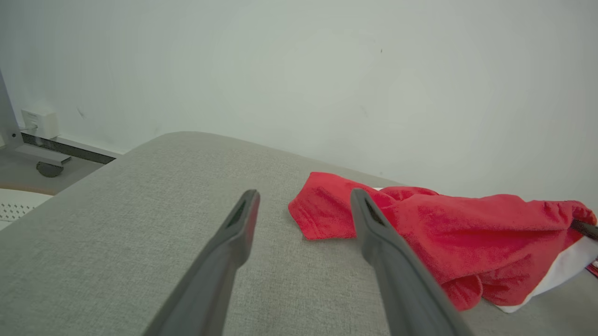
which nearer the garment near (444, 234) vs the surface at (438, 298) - The surface at (438, 298).
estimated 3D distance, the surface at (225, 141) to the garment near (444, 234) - 36.1 cm.
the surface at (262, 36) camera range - 58.0 cm.
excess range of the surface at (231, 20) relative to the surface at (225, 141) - 14.2 cm.
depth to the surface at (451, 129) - 65.4 cm.
